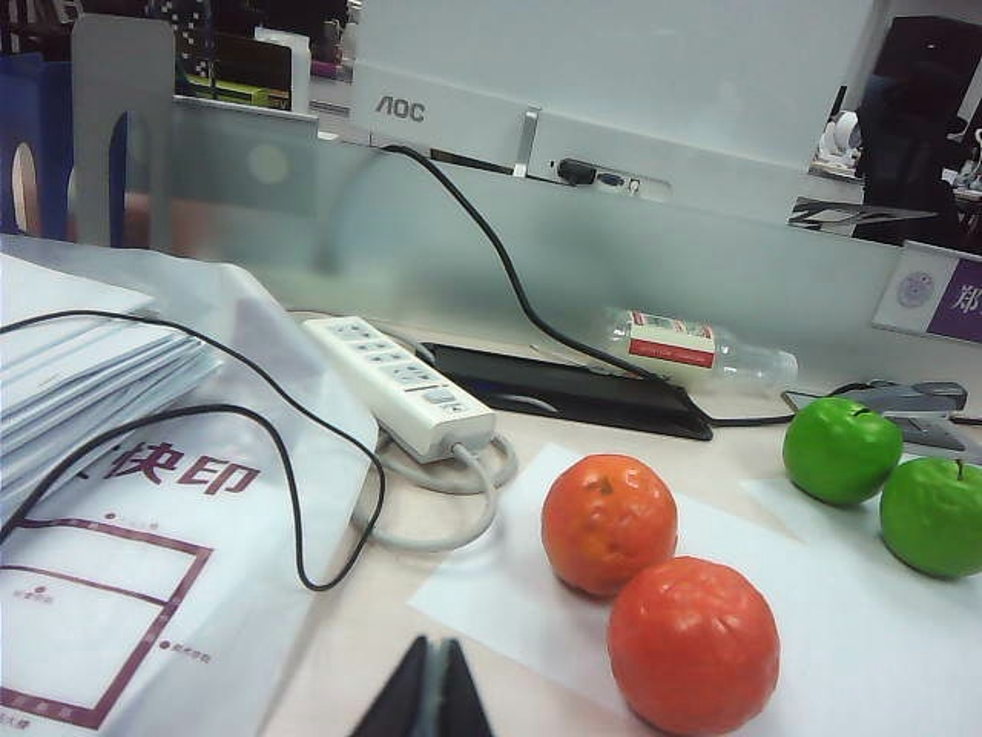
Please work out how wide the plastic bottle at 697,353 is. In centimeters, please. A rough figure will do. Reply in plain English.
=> The true width of the plastic bottle at 697,353 is 6 centimeters.
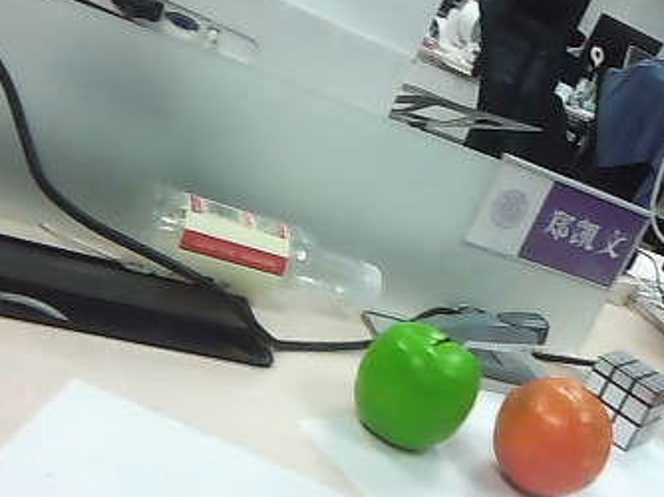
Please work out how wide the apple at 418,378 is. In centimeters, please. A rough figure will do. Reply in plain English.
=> The true width of the apple at 418,378 is 7 centimeters.
